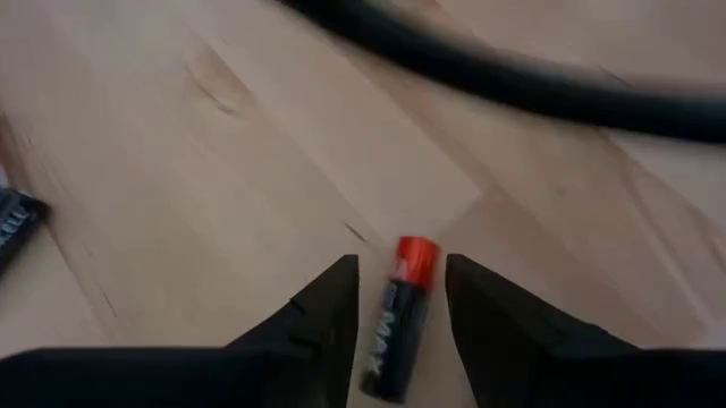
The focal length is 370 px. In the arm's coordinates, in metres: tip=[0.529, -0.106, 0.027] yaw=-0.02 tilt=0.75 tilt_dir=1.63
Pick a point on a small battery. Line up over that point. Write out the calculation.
Small battery: at (397, 336)
Where the gripper would land: (399, 273)
Gap right in the picture ~ -0.002 m
Gap up in the picture ~ -0.018 m
Picture right, in the arm's axes = (cos(yaw), sin(yaw)) = (cos(-0.02), sin(-0.02)) = (1.000, -0.020)
Picture up, in the arm's axes = (-sin(yaw), cos(yaw)) = (0.020, 1.000)
Move = gap right * picture right + gap up * picture up = -0.002 * (1.000, -0.020) + (-0.018) * (0.020, 1.000) = (-0.002, -0.018) m
Goal = tip + move = (0.529, -0.106) + (-0.002, -0.018) = (0.527, -0.124) m
Length of the move = sqrt((-0.002)**2 + (-0.018)**2) = 0.018 m
Lined up before moving (within 0.02 m)? 0.018 < 0.02, so yes
